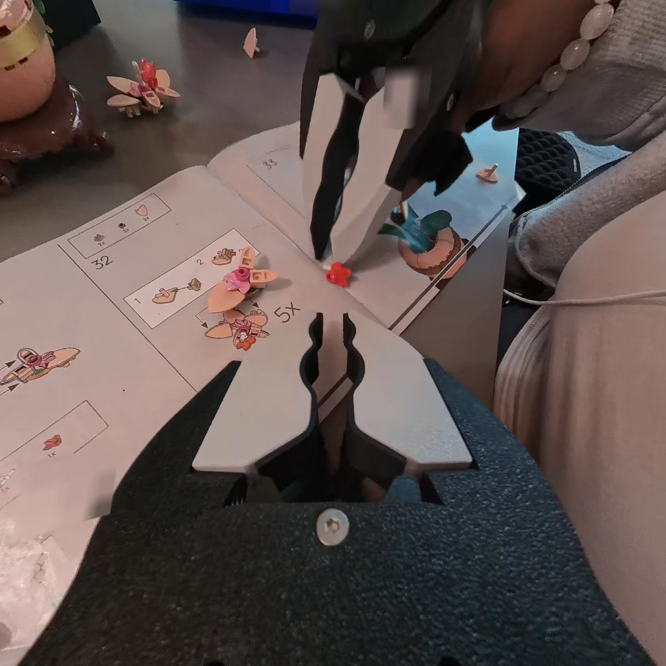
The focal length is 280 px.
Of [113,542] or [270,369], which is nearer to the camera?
[113,542]

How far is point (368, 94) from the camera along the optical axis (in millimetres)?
153

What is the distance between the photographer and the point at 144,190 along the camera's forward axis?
180mm

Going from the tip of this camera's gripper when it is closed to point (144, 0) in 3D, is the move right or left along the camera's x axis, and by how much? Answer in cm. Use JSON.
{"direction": "left", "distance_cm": 17.5}

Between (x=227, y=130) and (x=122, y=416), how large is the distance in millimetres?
212

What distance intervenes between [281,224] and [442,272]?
0.376 feet

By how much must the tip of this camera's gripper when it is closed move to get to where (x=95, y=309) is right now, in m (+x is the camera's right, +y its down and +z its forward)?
(-0.125, -0.003, 0.002)

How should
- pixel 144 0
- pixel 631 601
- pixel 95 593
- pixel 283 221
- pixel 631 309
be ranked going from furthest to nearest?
pixel 144 0 > pixel 283 221 > pixel 631 309 > pixel 631 601 > pixel 95 593

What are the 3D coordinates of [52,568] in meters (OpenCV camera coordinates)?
(-0.106, 0.089, 0.106)

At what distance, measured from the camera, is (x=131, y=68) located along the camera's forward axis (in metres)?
0.22

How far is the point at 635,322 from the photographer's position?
0.12 metres

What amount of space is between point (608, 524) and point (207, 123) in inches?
12.74

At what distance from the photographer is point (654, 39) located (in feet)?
0.43

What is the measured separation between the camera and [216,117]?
216 mm

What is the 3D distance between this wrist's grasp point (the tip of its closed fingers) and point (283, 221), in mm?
86

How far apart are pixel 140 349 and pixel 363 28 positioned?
18.3 centimetres

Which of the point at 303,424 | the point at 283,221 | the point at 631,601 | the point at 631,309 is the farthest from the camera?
the point at 283,221

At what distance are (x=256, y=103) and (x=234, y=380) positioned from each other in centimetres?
25.2

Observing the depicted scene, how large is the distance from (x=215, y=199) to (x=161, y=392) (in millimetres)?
127

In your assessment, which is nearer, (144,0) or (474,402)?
(474,402)

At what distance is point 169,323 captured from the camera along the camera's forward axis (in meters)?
0.15

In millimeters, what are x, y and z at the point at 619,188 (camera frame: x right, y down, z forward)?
(191, -96, 186)

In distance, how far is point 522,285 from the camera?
260 mm

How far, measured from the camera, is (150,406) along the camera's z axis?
0.13 metres

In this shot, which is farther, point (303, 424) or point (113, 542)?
point (303, 424)

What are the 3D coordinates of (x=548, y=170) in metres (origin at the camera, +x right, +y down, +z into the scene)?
(0.247, -0.186, 0.320)

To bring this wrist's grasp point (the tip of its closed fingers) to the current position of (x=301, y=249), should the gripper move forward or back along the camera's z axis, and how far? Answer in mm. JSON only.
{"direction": "forward", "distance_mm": 38}
